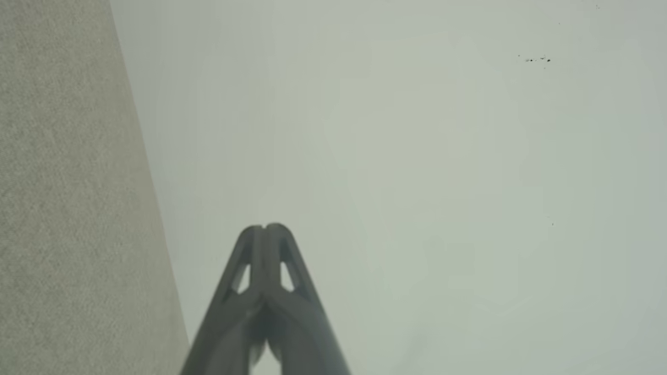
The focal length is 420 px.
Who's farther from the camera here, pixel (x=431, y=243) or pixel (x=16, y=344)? pixel (x=431, y=243)
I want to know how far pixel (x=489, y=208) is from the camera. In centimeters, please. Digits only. 69.8
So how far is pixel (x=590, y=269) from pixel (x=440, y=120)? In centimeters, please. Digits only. 39.7
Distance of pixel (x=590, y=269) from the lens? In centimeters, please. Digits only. 76.4
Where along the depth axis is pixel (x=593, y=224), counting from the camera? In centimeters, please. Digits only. 71.7
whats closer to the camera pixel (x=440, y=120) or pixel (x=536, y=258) pixel (x=440, y=120)
